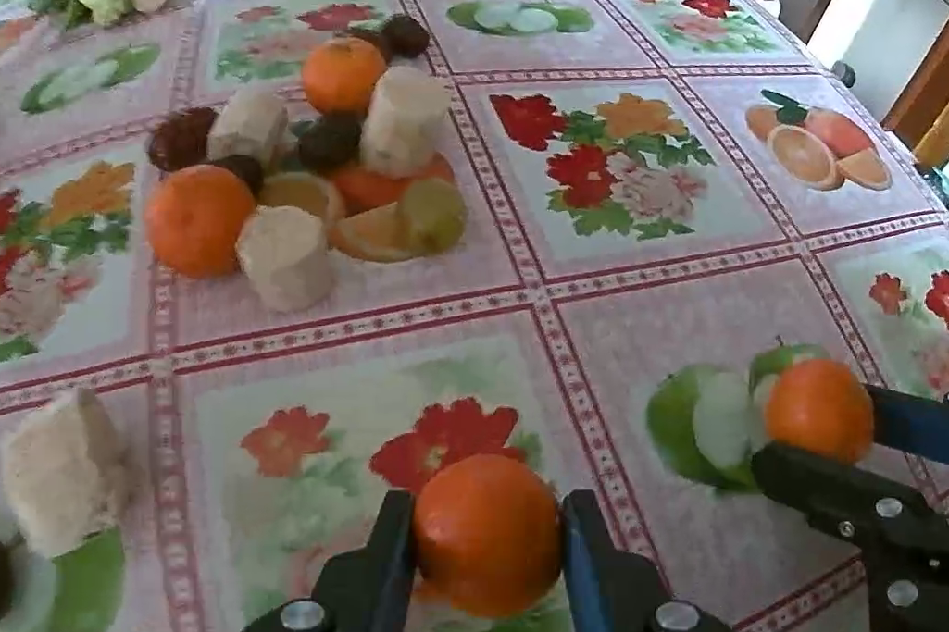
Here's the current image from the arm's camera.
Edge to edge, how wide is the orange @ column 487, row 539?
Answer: approximately 0.028 meters
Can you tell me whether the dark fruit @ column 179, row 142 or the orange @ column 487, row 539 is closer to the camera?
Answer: the orange
